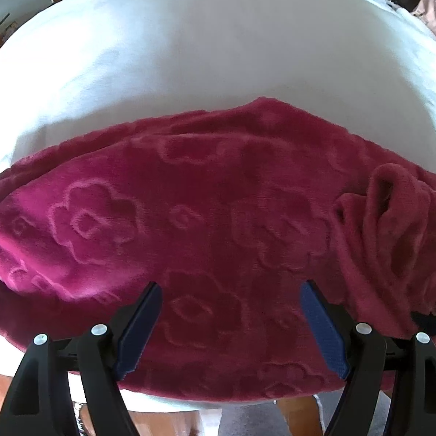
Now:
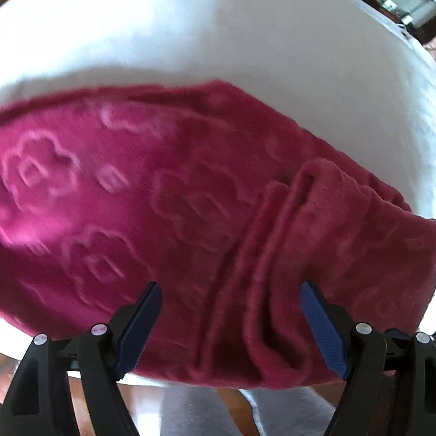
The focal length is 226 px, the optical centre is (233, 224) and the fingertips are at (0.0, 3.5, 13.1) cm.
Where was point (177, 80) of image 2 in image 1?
[221, 103]
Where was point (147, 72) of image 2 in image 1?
[186, 99]
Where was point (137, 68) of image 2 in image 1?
[174, 96]
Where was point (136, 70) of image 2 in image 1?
[173, 99]
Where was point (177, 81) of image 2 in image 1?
[219, 105]
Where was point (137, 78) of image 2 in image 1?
[178, 107]
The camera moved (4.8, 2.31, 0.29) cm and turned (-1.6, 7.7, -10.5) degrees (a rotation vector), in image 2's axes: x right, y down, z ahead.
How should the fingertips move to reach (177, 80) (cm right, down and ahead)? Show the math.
Match in image 1: (221, 103)
Lens distortion: too large to triangulate
Depth by eye ≈ 22.1 cm
Right of the camera ≈ -6.5 cm
Down from the camera ≈ -17.0 cm
Offset = (right, down, depth) − fingertips = (-6.5, -17.0, 22.1) − (0.0, 3.5, 13.1) = (-6.5, -20.5, 9.0) cm
If I closed now, would that point be between the fingertips? no
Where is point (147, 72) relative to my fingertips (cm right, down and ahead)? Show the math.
Match in image 1: (186, 99)
Lens distortion: too large to triangulate
Depth by eye ≈ 21.1 cm
Right of the camera ≈ -10.3 cm
Down from the camera ≈ -18.3 cm
Offset = (right, down, depth) − fingertips = (-10.3, -18.3, 21.1) − (0.0, 3.5, 13.1) = (-10.3, -21.8, 8.0) cm
If I closed now, would that point be between the fingertips? no
